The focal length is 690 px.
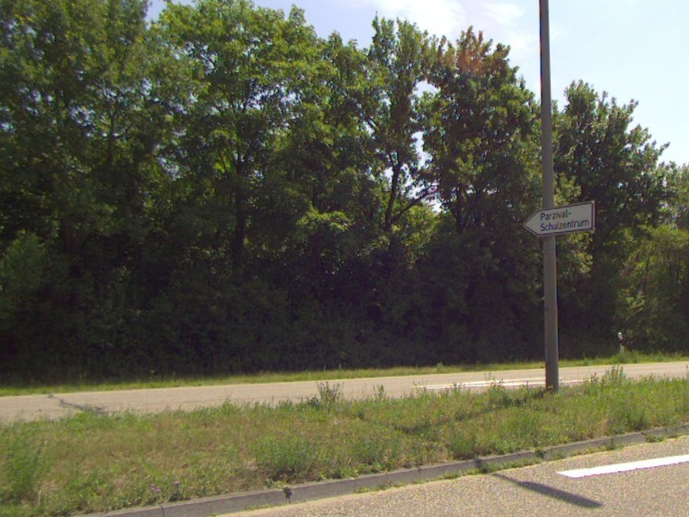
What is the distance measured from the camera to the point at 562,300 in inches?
1285

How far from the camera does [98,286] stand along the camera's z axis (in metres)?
22.7

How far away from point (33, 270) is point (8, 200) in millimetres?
7588

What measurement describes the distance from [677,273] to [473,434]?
34381 mm

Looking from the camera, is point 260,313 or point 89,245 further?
point 260,313

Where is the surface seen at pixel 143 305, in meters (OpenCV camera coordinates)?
(-6.40, 1.47, 22.64)

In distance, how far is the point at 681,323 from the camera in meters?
35.9

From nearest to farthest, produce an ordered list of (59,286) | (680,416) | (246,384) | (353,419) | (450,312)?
1. (353,419)
2. (680,416)
3. (246,384)
4. (59,286)
5. (450,312)

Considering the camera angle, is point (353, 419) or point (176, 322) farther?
point (176, 322)

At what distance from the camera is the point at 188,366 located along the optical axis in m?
22.0

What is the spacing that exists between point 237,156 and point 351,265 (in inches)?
229

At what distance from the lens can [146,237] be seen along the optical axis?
24455 mm

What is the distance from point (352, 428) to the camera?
7639mm

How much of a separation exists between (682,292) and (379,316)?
19259 mm

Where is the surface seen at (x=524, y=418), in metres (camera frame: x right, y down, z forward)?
(2.08, 1.78, 7.76)

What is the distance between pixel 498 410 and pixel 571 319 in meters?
26.2

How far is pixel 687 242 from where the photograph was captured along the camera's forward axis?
36.2 metres

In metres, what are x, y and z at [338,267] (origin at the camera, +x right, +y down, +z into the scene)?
(-0.19, 0.37, 27.40)

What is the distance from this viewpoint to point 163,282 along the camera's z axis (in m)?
23.4

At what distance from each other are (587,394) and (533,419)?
2928 millimetres

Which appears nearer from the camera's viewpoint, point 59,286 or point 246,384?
point 246,384

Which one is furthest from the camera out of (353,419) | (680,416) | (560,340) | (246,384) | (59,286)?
(560,340)

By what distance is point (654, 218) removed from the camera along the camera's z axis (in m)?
32.1
